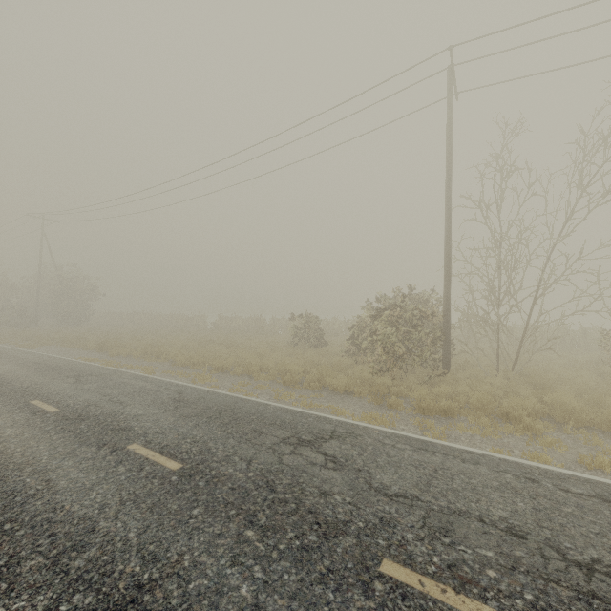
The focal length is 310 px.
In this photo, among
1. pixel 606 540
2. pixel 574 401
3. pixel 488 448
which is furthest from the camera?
pixel 574 401

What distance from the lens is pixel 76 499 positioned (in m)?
4.36

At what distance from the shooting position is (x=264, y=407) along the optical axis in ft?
27.2

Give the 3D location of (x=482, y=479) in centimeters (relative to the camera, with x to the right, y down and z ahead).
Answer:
(283, 278, 488)

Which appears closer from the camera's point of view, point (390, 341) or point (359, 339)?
point (390, 341)

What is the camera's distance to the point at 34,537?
12.1 feet

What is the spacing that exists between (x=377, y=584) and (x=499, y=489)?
2.73 metres

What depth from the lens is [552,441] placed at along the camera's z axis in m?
6.40

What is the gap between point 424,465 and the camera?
5.30m

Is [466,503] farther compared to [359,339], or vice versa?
[359,339]

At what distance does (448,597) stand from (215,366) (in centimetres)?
1146

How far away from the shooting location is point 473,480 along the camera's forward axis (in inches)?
191

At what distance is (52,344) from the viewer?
69.8 feet

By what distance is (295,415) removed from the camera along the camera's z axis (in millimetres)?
7668

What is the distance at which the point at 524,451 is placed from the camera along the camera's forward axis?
624 cm

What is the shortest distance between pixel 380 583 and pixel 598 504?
142 inches

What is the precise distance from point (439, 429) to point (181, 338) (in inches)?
746

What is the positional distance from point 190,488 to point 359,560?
8.67ft

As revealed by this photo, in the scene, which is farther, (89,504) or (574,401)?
(574,401)

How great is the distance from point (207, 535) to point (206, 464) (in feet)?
5.39

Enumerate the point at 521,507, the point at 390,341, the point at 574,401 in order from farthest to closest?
the point at 390,341 → the point at 574,401 → the point at 521,507

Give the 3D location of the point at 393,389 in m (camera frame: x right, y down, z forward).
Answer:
(2.82, 2.70, 9.75)
